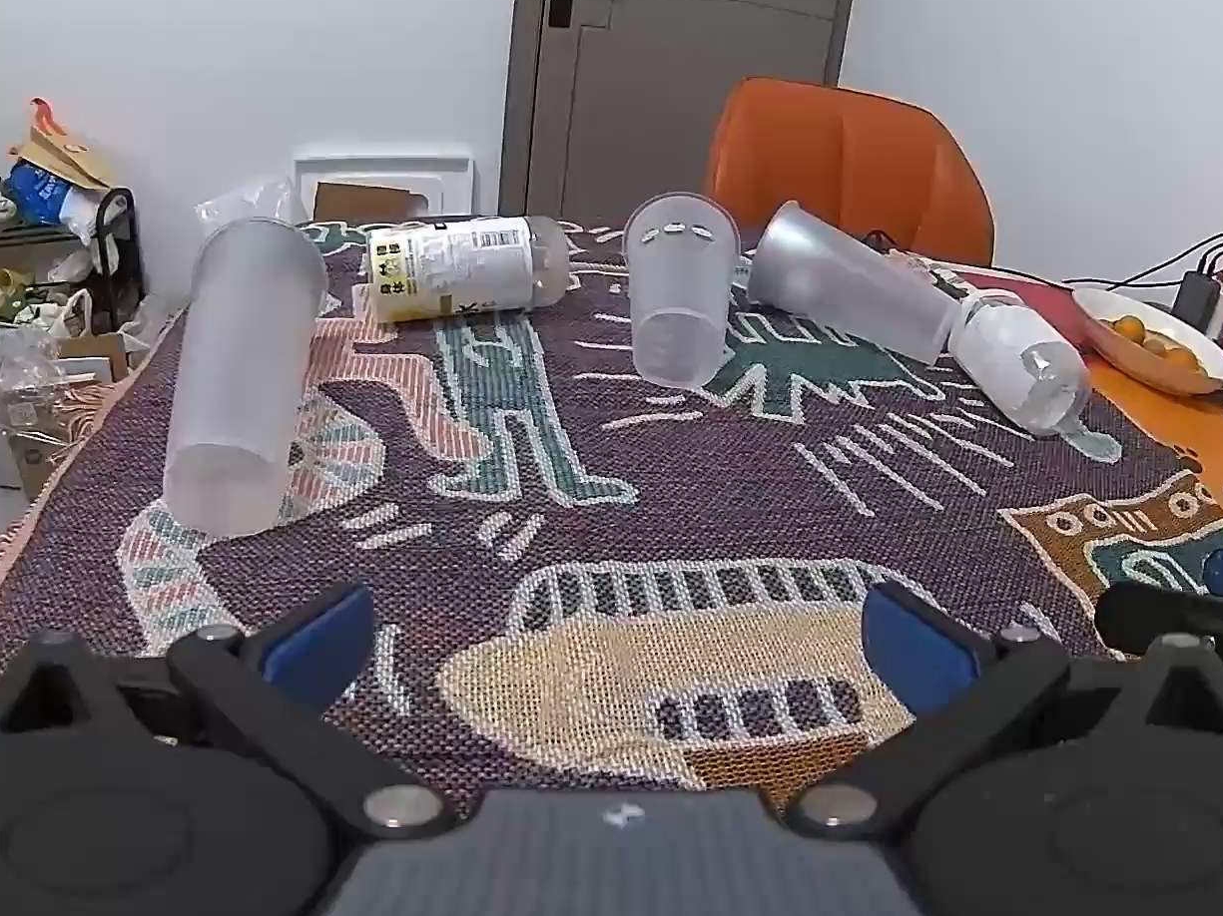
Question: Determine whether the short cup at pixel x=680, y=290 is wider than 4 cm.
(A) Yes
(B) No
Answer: (A)

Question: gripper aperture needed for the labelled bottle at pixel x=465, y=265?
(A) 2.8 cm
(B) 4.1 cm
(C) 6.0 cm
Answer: (C)

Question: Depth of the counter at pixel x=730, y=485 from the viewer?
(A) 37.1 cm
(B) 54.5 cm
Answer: (A)

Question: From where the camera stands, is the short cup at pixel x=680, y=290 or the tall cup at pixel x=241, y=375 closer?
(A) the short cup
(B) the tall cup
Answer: (B)

